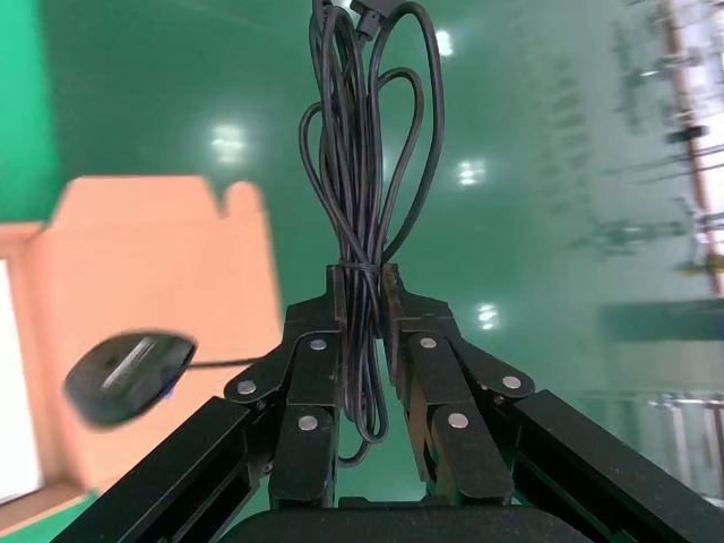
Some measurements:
The flap lid at (155, 266) has a depth from the camera of fifty-one centimetres.
Point (170, 507) has a depth from the camera of eight centimetres.
Point (308, 95) has a depth from the camera of seventy-four centimetres.
Point (79, 229) has a depth from the camera of forty-five centimetres.
Point (449, 336) has a depth from the camera of twelve centimetres.
Point (34, 182) has a depth from the camera of forty-four centimetres.
The depth at point (494, 516) is seven centimetres.
